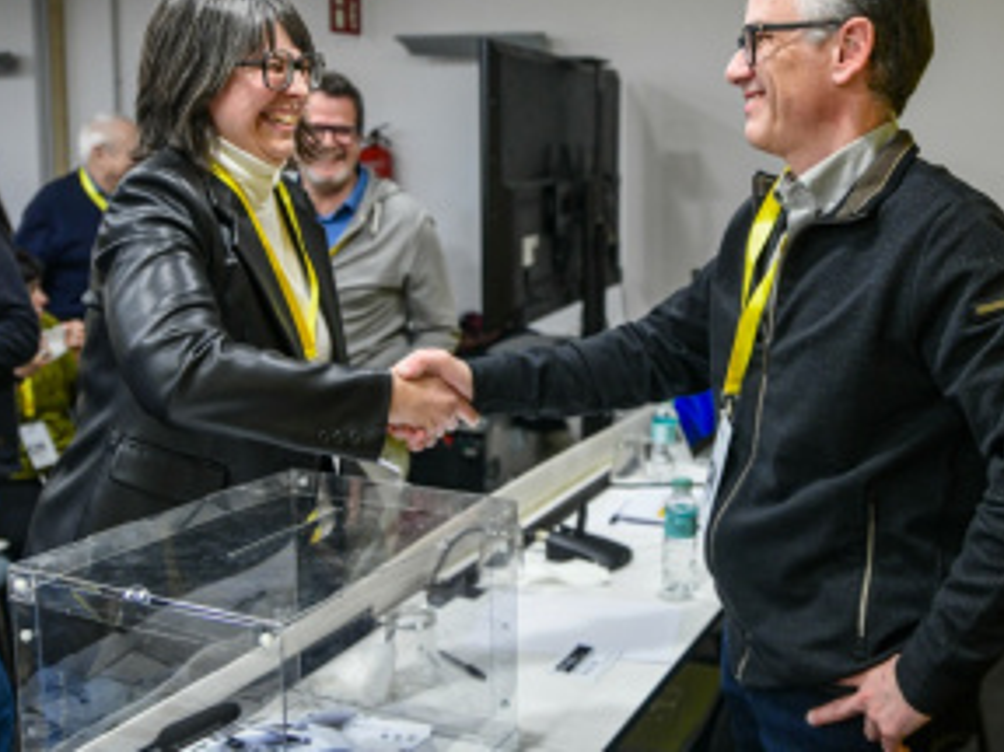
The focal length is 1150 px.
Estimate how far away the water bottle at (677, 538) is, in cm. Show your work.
Endpoints: (682, 477), (680, 601)
Real size ≈ 21.1 cm
Apparent size = √((682 - 680)² + (601 - 477)²) = 124 px
Distance from the camera = focal length × real size / apparent size = 1150 × 21.1 / 124 = 195.7 cm
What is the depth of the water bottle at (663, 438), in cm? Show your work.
Endpoints: (668, 405), (663, 481)
Real size ≈ 17.5 cm
Apparent size = √((668 - 663)² + (481 - 405)²) = 76 px
Distance from the camera = focal length × real size / apparent size = 1150 × 17.5 / 76 = 264.8 cm
